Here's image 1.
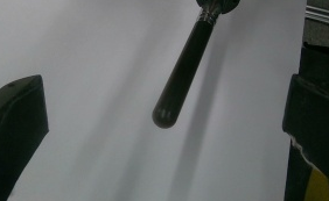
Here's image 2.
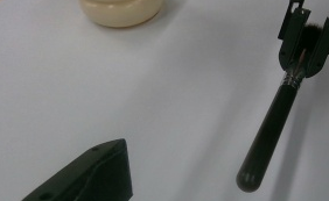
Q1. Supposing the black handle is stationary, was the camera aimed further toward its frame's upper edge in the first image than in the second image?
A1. No

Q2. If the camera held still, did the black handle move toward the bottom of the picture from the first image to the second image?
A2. Yes

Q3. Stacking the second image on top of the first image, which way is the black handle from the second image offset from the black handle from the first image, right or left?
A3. Right

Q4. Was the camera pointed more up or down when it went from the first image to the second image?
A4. Up

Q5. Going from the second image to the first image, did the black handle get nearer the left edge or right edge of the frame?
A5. Left edge

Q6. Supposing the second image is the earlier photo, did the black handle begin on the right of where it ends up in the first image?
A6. Yes

